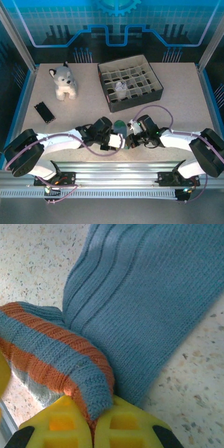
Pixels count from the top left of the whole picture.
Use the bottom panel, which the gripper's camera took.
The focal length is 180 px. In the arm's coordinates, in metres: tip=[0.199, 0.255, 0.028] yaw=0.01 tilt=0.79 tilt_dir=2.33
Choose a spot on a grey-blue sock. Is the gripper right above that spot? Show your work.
Grey-blue sock: at (150, 294)
Spot straight below the gripper: (114, 397)
Error right in the image ≈ 0.027 m
Error up in the image ≈ 0.057 m
Image right, in the arm's axes = (cos(yaw), sin(yaw)) = (cos(0.01), sin(0.01)) = (1.000, 0.010)
Image up, in the arm's axes = (-sin(yaw), cos(yaw)) = (-0.010, 1.000)
Move = error right × image right + error up × image up = 0.027 × (1.000, 0.010) + 0.057 × (-0.010, 1.000) = (0.026, 0.057) m
Goal = tip + move = (0.199, 0.255) + (0.026, 0.057) = (0.225, 0.312) m
Distance to move = √(0.026² + 0.057²) = 0.063 m
Lined up (within 0.02 m)? 0.063 ≥ 0.02, so no
